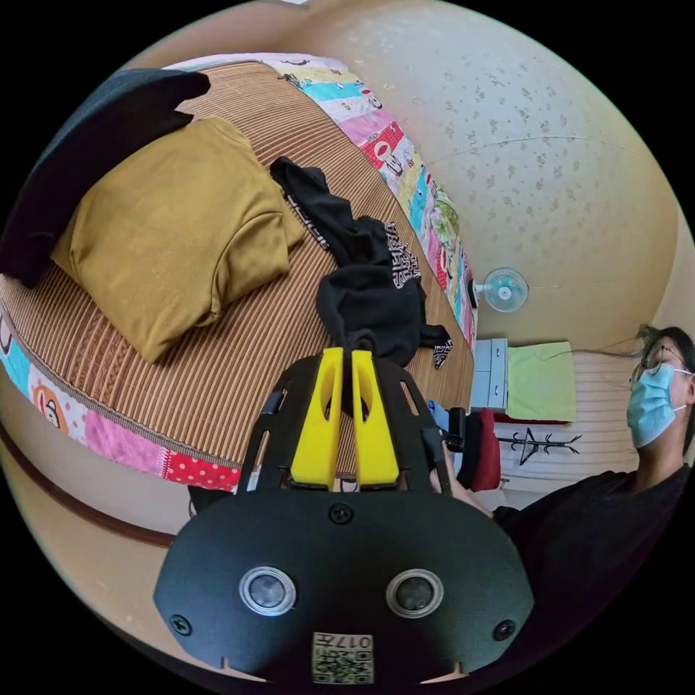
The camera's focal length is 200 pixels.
### How far is the spot at <491, 384> from where the picture was taken?
~2.03 m.

### How long would a straight line from the spot at <476, 427> to the spot at <232, 366> be?
~0.98 m.

### What's the distance from my viewpoint to the spot at <476, 427>?
~0.81 m.

### For the log: distance between the spot at <195, 268> and the spot at <528, 417>?
~2.81 m.

### Estimate the true distance between the spot at <494, 331> and the spot at <491, 384>.
~0.69 m.

